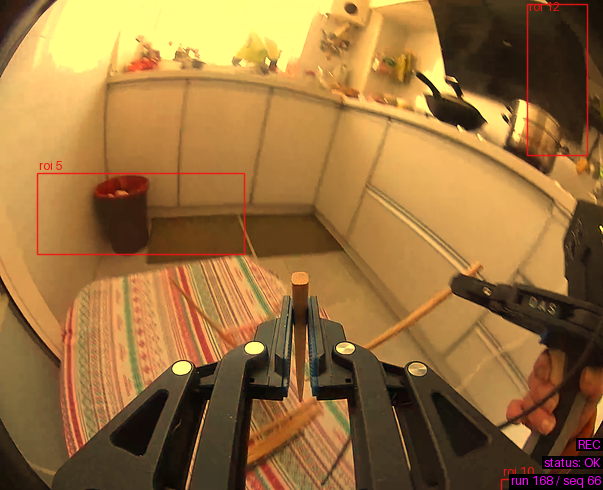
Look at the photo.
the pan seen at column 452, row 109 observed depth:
71.7 centimeters
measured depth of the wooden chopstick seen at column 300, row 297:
10.5 centimeters
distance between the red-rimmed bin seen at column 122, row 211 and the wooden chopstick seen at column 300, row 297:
94.8 centimeters
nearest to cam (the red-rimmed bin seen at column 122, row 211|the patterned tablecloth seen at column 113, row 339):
the patterned tablecloth
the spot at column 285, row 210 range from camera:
141.1 centimeters
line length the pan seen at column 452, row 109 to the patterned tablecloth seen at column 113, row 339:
134.9 centimeters
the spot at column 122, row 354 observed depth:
30.7 centimeters
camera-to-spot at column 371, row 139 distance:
95.2 centimeters
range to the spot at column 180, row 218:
114.1 centimeters
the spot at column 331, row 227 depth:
136.2 centimeters
